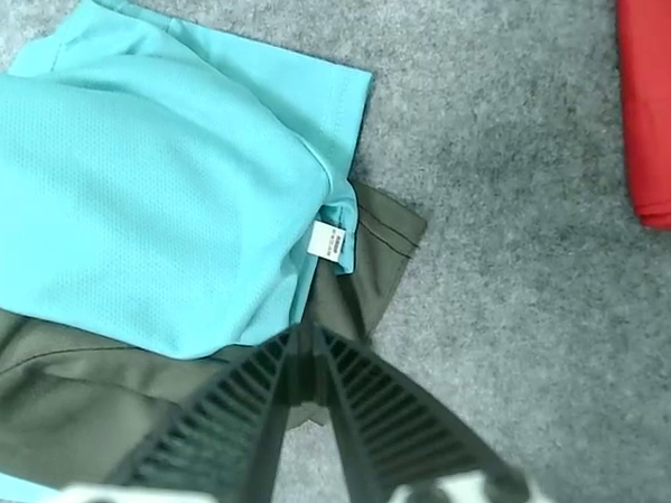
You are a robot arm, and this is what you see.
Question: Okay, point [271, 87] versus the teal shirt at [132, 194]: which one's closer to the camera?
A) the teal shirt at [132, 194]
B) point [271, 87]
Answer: A) the teal shirt at [132, 194]

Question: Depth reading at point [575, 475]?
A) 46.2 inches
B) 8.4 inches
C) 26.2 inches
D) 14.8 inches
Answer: B) 8.4 inches

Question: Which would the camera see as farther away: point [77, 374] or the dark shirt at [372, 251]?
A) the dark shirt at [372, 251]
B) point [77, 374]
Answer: A) the dark shirt at [372, 251]

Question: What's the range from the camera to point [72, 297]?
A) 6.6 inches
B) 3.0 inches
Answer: A) 6.6 inches

